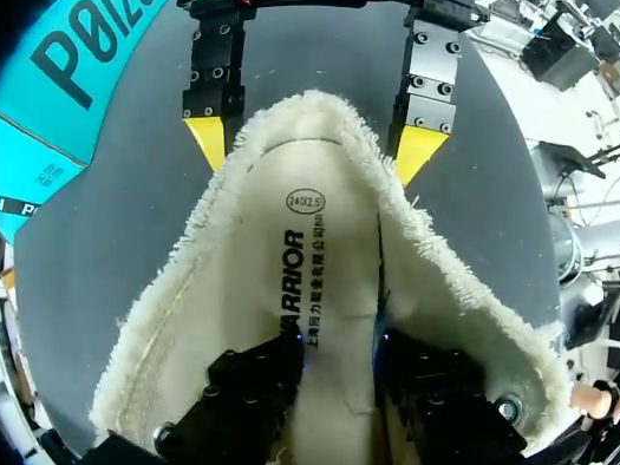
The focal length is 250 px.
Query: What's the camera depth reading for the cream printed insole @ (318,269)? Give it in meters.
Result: 0.110 meters
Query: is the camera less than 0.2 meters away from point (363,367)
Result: yes
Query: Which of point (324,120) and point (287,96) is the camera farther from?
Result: point (287,96)
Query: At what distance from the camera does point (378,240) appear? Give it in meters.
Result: 0.108 meters
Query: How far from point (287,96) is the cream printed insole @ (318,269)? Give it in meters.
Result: 0.116 meters
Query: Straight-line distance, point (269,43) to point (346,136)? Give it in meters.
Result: 0.146 meters
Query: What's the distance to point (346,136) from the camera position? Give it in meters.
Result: 0.094 meters
